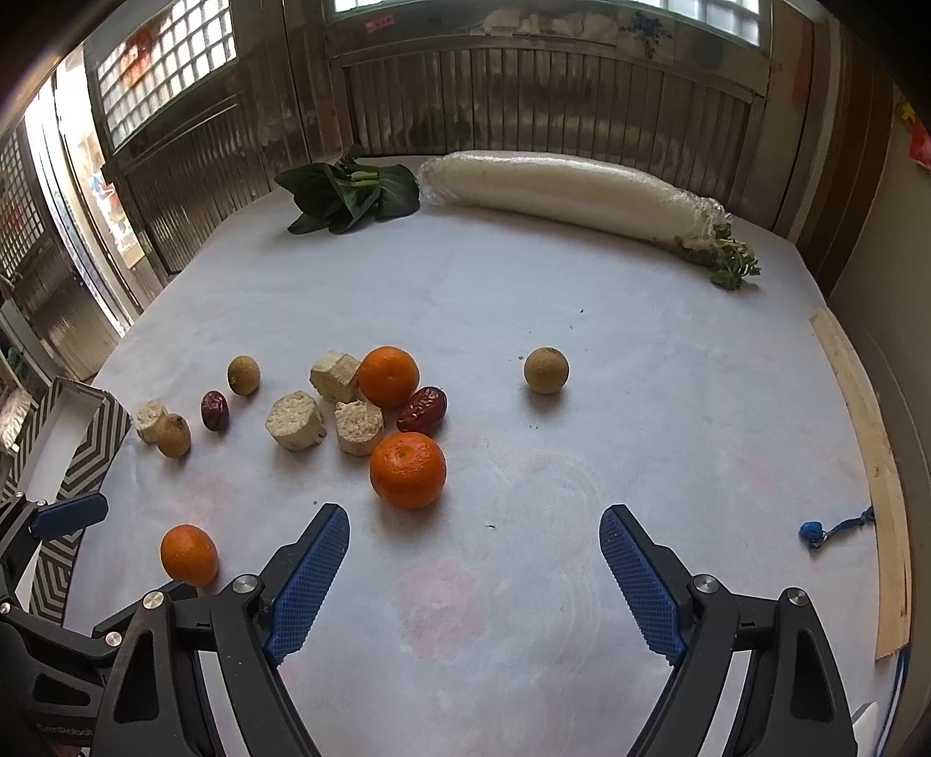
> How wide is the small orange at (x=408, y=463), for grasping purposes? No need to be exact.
roughly 3 centimeters
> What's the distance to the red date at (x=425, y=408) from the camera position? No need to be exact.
roughly 17 centimeters
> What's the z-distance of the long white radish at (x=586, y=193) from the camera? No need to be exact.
roughly 26 centimeters
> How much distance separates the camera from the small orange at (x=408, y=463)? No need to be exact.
roughly 14 centimeters
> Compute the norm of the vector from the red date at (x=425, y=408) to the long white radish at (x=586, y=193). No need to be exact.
roughly 25 centimeters
